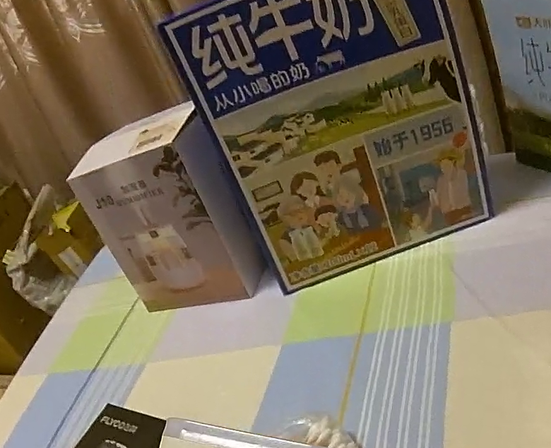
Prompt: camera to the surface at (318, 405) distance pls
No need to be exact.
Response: 15 in

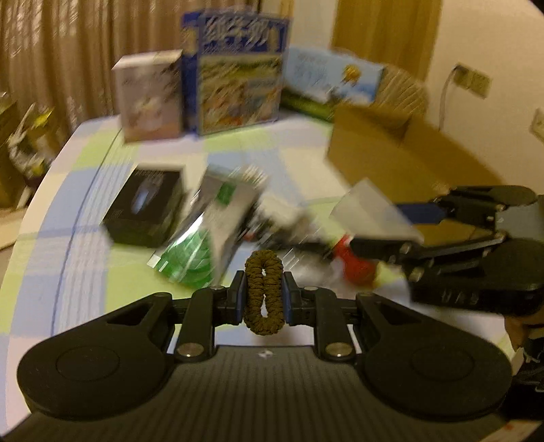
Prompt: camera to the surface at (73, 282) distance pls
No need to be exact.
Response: 9 in

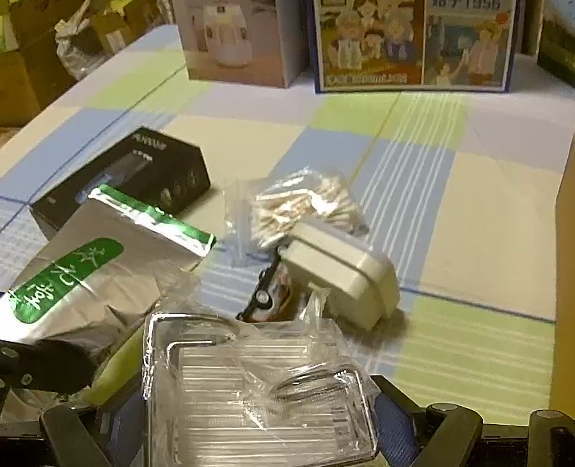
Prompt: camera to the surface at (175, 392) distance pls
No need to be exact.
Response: 5 in

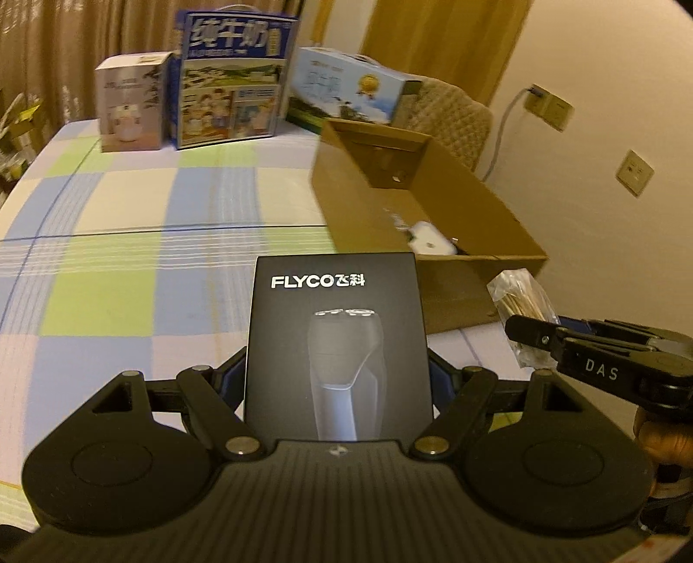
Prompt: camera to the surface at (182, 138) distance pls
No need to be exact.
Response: 21 in

